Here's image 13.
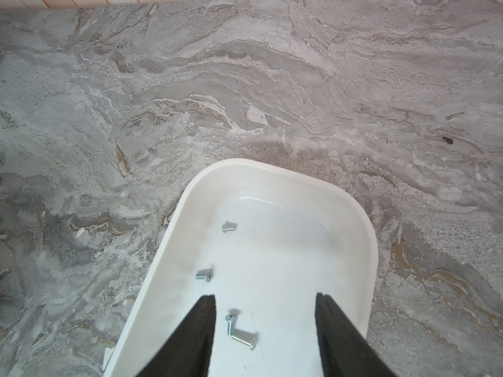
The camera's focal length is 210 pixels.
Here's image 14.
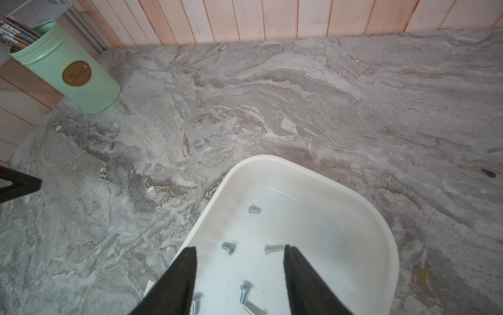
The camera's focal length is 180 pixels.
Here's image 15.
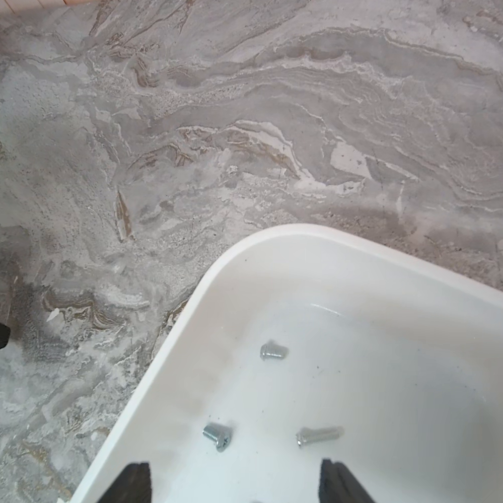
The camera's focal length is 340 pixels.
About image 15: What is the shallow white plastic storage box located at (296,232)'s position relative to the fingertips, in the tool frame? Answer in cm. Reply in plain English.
2.7 cm to the right, 3.7 cm up and 9.5 cm forward from the fingertips.
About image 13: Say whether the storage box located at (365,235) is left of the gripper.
No.
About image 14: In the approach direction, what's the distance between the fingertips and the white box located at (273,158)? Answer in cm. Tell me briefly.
Around 11.6 cm to go.
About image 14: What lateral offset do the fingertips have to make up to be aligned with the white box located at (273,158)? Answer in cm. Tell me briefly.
Something like 3.4 cm to the right.
